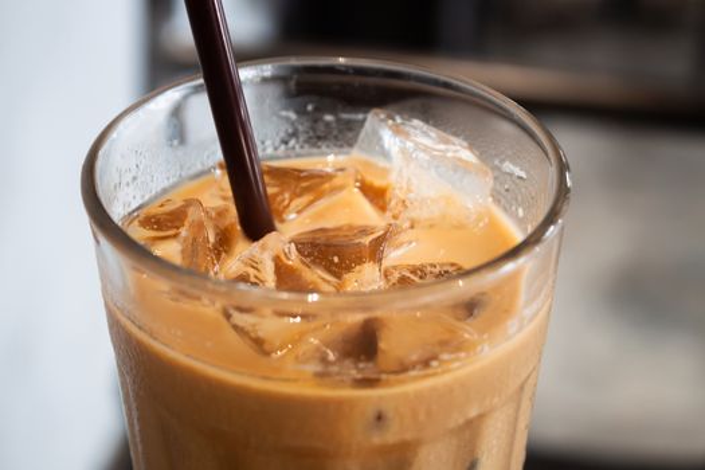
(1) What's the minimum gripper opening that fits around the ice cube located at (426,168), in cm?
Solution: about 2.0 cm
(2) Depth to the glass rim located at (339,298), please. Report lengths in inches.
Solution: about 9.4 in
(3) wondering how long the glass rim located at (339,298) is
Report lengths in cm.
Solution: about 7.7 cm
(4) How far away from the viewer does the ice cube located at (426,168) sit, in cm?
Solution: about 31.0 cm
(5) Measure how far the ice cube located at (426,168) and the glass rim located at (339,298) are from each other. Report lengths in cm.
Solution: about 7.6 cm
